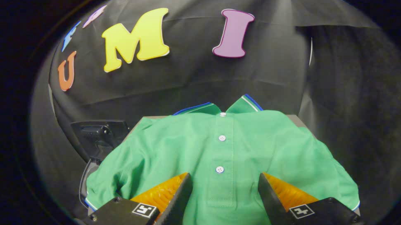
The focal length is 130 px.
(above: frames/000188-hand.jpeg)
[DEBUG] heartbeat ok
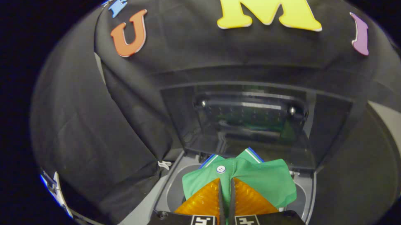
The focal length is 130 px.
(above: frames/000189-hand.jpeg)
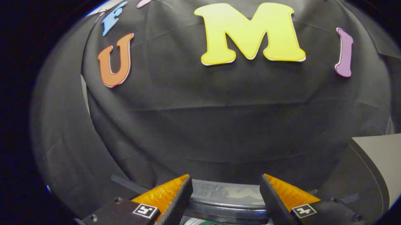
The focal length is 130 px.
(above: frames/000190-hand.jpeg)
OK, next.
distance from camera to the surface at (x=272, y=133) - 46.2 centimeters
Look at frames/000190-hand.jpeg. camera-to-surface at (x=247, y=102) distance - 44.7 centimeters
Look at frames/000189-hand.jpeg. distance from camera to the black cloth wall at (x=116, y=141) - 84.6 centimeters
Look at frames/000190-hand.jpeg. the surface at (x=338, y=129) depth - 34.6 centimeters
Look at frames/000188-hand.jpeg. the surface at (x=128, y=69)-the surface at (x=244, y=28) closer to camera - the surface at (x=244, y=28)
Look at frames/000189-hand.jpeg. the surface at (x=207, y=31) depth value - 42.2 centimeters
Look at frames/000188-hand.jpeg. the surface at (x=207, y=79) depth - 59.0 centimeters
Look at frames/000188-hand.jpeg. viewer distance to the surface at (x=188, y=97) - 64.1 centimeters
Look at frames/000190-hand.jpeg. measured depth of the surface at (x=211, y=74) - 44.8 centimeters
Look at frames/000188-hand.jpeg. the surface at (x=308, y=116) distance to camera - 44.2 centimeters
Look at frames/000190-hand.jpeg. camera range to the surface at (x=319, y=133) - 39.1 centimeters
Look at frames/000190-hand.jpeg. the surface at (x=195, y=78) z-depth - 47.0 centimeters
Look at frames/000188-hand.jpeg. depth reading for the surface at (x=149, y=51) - 51.2 centimeters
